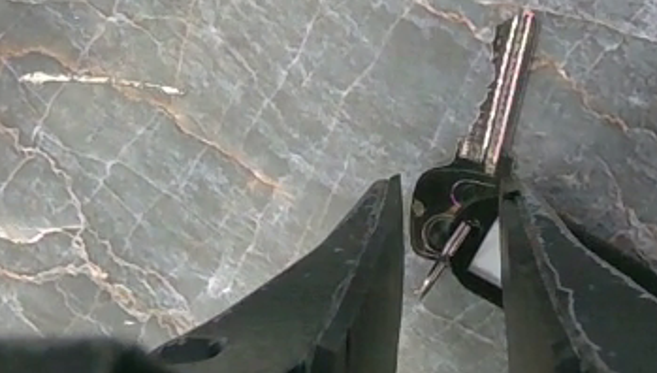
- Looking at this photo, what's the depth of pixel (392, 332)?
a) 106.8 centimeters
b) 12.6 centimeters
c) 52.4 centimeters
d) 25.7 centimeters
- b
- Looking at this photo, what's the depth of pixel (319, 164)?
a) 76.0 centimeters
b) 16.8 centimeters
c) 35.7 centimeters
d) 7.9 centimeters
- b
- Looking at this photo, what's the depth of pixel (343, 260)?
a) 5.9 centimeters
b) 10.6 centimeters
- b
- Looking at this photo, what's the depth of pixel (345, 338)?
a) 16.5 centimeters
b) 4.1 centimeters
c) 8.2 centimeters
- c
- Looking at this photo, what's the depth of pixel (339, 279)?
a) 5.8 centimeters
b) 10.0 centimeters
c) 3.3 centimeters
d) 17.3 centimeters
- b
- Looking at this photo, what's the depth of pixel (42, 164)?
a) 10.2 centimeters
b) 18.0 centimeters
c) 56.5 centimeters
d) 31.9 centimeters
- b
